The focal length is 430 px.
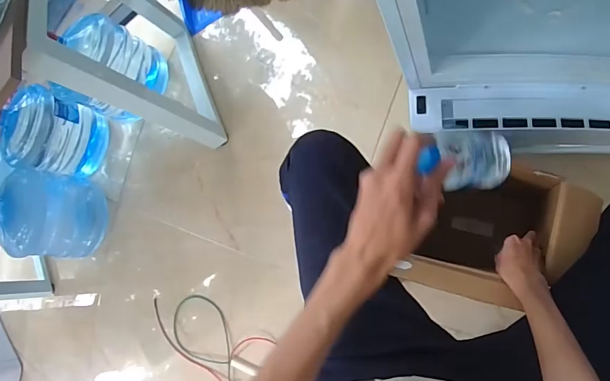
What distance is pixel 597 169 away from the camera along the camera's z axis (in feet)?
2.76

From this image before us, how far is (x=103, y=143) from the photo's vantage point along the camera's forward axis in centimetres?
140.2

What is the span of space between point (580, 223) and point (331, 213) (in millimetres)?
382

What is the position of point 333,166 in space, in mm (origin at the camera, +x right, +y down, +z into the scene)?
(42, -35, 633)

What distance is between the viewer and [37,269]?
143.9 cm

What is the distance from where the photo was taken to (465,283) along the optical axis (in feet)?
1.89

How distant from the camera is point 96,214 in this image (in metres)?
1.30

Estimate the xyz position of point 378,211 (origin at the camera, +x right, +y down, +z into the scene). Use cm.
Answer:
(6.6, 1.9, 38.7)

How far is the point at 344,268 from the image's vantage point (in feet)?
1.33

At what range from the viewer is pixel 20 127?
117.8 centimetres

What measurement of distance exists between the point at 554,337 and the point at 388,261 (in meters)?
0.23

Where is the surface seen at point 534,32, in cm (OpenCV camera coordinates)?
(37.2, -28.9, 63.1)

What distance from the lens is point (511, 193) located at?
38.11 inches

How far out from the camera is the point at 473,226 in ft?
3.12
